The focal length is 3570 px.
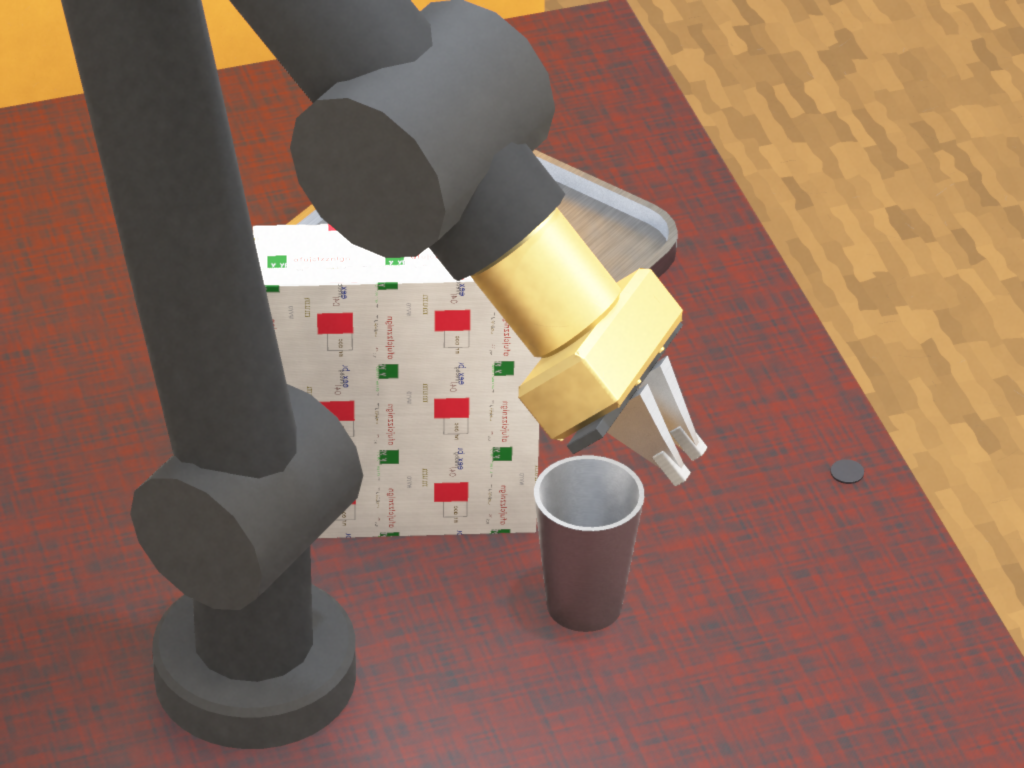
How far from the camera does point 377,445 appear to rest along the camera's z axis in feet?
7.199

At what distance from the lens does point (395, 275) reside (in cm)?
211.4

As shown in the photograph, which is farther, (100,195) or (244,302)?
(100,195)

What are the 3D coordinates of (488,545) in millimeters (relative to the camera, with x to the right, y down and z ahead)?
(-15, 102, 2242)

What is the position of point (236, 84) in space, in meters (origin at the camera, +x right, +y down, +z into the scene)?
(-0.201, -0.219, 2.603)

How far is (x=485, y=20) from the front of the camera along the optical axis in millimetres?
1777

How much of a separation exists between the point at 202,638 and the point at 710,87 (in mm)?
1877

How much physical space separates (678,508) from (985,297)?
1.401 metres

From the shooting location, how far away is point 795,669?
216.5 cm

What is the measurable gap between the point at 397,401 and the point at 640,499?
0.531ft

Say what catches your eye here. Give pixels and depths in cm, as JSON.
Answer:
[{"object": "cup", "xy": [587, 538], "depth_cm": 212.1}]

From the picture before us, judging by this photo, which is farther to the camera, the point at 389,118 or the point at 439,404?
the point at 439,404

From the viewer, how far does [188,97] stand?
186.7cm

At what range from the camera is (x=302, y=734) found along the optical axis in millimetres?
2107

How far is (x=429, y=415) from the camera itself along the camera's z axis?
2181 millimetres

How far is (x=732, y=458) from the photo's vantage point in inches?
90.83

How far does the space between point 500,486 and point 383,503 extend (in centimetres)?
7.4

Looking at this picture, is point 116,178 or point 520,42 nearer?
point 520,42
